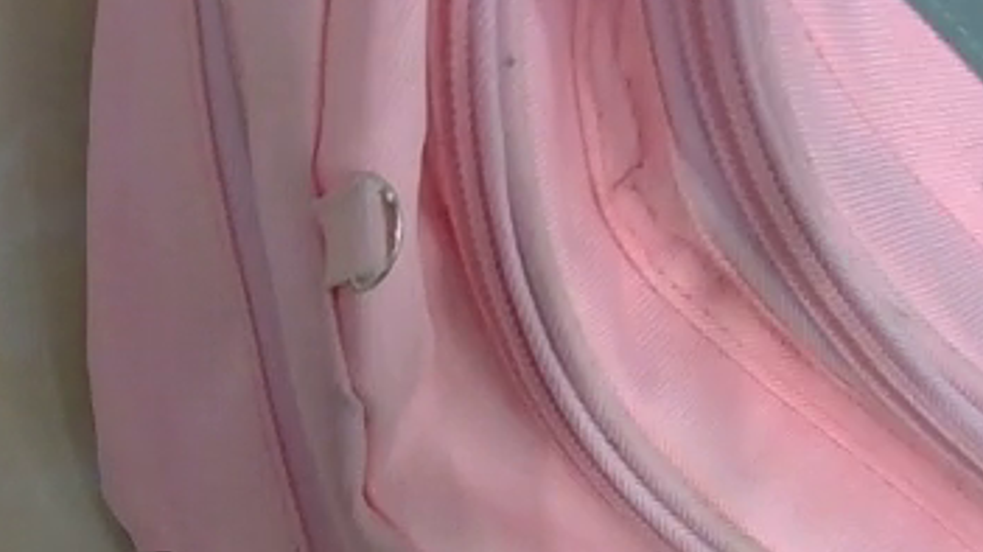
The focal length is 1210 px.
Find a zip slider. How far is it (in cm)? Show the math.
Position in the image: (357, 214)
Endpoints: (353, 176), (371, 289)
Size in the image = √((371 − 353)² + (289 − 176)²) = 114 px
Physical size ≈ 1.4 cm
Distance = focal length × physical size ÷ size in the image = 1210 × 1.4 ÷ 114 = 14.9 cm
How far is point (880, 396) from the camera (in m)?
0.19
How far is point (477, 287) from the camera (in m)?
0.16
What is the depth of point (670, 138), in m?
0.16
